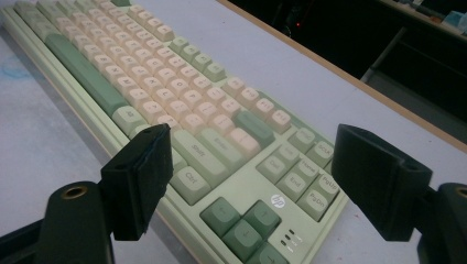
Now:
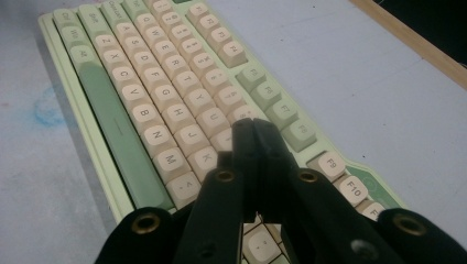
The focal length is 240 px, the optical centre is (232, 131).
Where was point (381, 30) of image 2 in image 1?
[273, 37]
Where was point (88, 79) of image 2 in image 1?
[55, 41]
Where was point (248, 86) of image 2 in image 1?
[177, 49]
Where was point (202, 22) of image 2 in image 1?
[140, 15]
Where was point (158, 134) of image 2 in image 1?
[115, 70]
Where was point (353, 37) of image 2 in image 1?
[253, 40]
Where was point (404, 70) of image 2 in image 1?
[289, 58]
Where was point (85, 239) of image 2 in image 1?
[62, 139]
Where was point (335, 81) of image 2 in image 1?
[242, 62]
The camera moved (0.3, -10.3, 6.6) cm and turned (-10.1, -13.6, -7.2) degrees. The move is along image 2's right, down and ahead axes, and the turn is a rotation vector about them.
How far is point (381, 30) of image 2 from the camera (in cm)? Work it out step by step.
In image 1: (273, 37)
Lens distortion: small
With the camera's turn undone = (273, 37) rotated by (10.1, 13.6, 7.2) degrees = (360, -16)
Shift in y = -16 - 30 = -46 px
Pixels from centre = -16 - 131 = -147 px
Depth = (focal length × move down - pixels from centre × move ahead) / shift = (240 × (-10.3) - (-147) × 6.6) / (-46) = (-2472 - (-970.2)) / (-46) = -1501.8 / (-46) = 32.6 cm
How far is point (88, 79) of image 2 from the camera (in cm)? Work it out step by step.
In image 1: (55, 41)
Lens distortion: small
With the camera's turn undone = (55, 41) rotated by (10.1, 13.6, 7.2) degrees = (134, -13)
Shift in y = -13 - 79 = -92 px
Pixels from centre = -13 - 131 = -144 px
Depth = (focal length × move down - pixels from centre × move ahead) / shift = (240 × (-10.3) - (-144) × 6.6) / (-92) = (-2472 - (-950.4)) / (-92) = -1521.6 / (-92) = 16.5 cm
